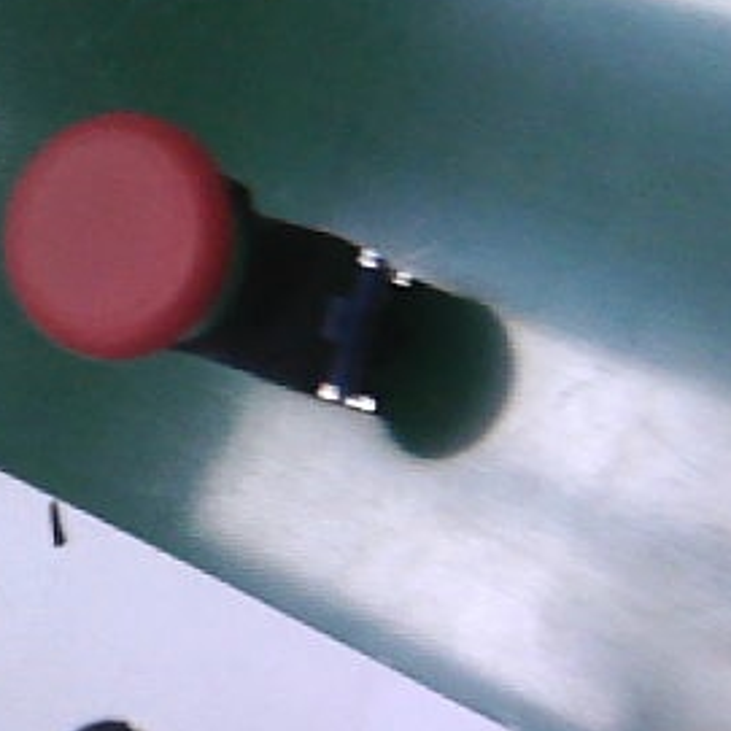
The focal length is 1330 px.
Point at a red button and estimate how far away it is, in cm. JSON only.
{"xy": [120, 227], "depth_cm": 18.0}
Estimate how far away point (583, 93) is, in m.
0.26
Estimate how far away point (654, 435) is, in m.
0.25
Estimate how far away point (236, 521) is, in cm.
27.4
